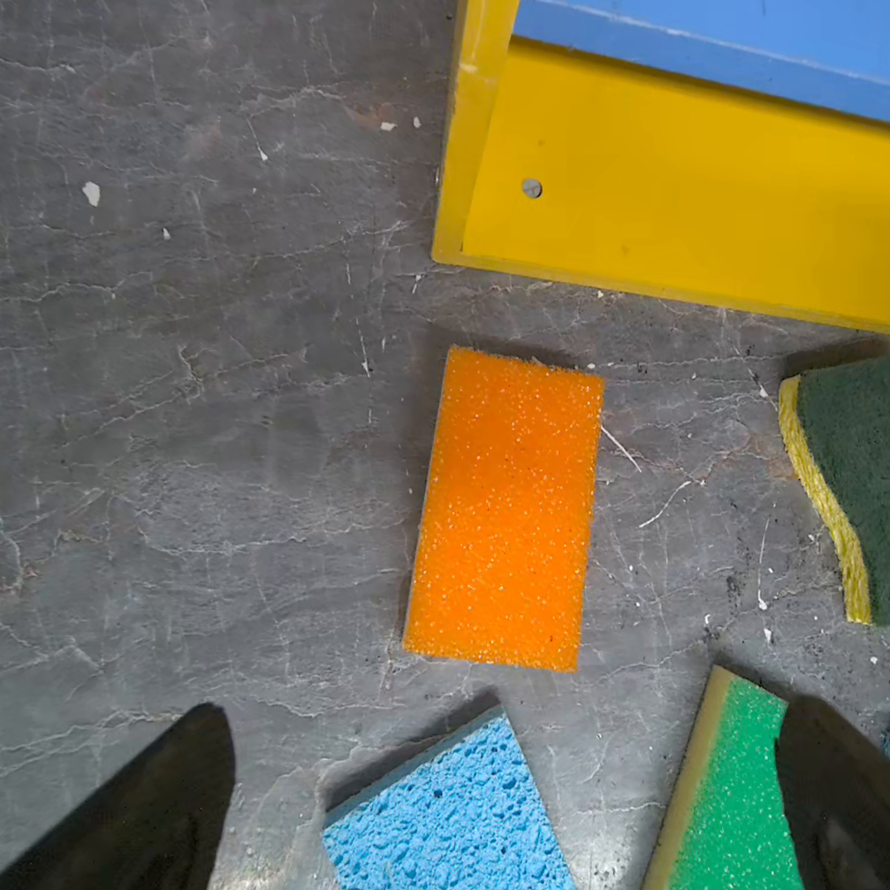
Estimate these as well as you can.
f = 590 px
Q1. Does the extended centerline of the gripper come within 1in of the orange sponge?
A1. no

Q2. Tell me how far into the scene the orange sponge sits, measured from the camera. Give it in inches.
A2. It's about 9.4in away.

